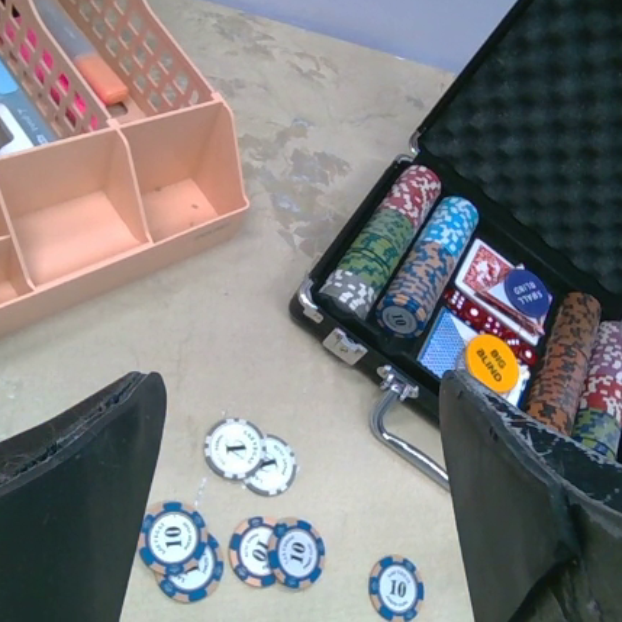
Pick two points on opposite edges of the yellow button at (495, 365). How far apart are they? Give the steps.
Real size ≈ 5.2 cm
Edge pixels: (470, 340), (517, 387)
Size in the image = √((517 - 470)² + (387 - 340)²) = 66 px
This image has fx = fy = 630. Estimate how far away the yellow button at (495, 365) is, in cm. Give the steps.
Distance from the camera = focal length × real size / size in the image = 630 × 5.2 / 66 = 49.6 cm
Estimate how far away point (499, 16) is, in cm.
68.8
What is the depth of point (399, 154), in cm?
57.0
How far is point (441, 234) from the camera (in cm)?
52.4
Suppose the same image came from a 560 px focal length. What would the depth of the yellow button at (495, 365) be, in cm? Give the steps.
Distance from the camera = focal length × real size / size in the image = 560 × 5.2 / 66 = 44.1 cm
